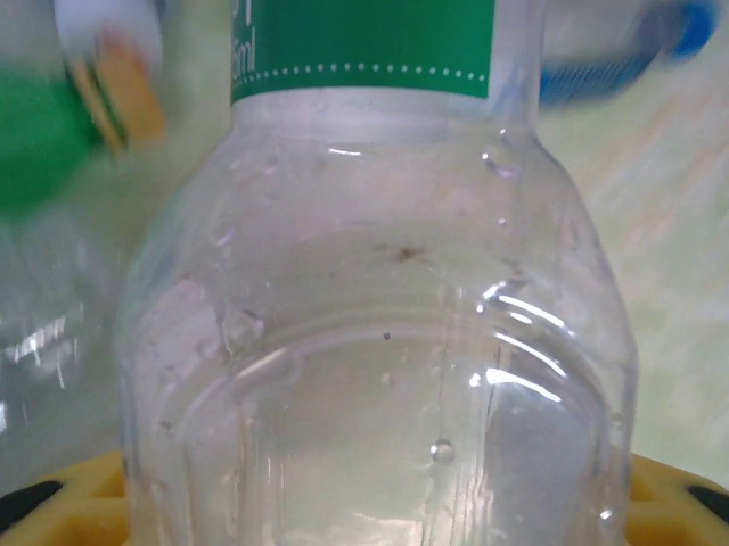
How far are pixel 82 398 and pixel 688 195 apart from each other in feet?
0.96

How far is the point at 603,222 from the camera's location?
0.22 metres

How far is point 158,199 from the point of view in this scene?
6.96 inches

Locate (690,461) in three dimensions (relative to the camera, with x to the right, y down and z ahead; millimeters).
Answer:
(147, 85, 200)

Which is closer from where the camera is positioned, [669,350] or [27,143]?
[27,143]

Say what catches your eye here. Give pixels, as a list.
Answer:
- green label (370, 43)

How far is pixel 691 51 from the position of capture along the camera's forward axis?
205 mm

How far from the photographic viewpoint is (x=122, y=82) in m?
0.14

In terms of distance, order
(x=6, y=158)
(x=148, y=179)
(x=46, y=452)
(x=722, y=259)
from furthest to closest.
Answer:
(x=722, y=259)
(x=148, y=179)
(x=46, y=452)
(x=6, y=158)

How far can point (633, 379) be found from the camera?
200 mm

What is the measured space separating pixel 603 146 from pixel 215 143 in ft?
0.62

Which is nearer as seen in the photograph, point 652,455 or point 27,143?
point 27,143

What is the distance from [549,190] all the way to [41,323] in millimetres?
218

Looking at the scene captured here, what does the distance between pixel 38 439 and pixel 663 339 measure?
0.26 m

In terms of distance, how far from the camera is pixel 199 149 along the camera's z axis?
185 millimetres

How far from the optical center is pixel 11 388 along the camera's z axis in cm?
15.3

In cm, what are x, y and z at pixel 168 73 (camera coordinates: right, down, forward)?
(-8.4, -8.5, 18.9)

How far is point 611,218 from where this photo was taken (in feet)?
0.72
